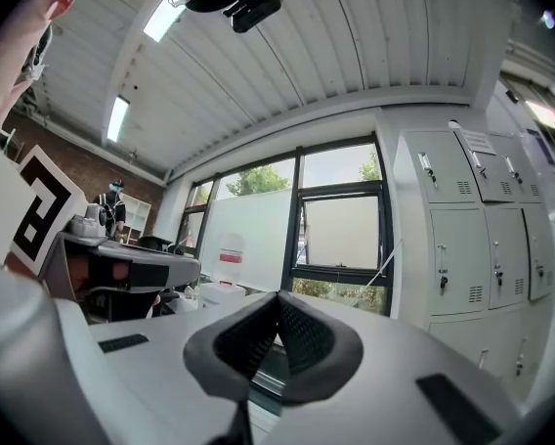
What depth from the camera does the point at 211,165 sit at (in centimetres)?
236.1

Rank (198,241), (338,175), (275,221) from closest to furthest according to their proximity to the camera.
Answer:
(338,175) < (275,221) < (198,241)

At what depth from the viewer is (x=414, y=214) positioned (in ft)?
1.80

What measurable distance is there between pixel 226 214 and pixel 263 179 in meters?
0.78

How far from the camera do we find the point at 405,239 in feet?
2.29

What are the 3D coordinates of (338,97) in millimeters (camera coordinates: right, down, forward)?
(663, -1360, 1232)

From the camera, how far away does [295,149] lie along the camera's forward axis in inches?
71.85

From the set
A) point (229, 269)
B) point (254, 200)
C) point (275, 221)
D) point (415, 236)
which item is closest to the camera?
point (415, 236)

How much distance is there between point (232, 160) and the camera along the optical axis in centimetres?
220.7

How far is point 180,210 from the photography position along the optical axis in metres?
2.76

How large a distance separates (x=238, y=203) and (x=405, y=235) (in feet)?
6.42

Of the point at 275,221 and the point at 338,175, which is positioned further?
the point at 275,221

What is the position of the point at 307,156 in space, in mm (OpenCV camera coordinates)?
(380, -837, 1760)

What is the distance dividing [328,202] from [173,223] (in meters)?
2.89

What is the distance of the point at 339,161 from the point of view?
4.985 feet

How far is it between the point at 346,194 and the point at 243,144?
157.0 centimetres

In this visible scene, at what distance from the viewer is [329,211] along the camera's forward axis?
146.7cm

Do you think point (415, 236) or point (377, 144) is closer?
point (415, 236)

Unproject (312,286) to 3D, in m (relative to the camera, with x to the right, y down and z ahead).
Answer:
(0.332, 0.613, 1.339)

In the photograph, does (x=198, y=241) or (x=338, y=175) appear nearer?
(x=338, y=175)

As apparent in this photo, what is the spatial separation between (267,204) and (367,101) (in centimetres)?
162.4

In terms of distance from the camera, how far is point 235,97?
140.3 cm

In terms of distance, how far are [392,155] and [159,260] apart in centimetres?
143.1
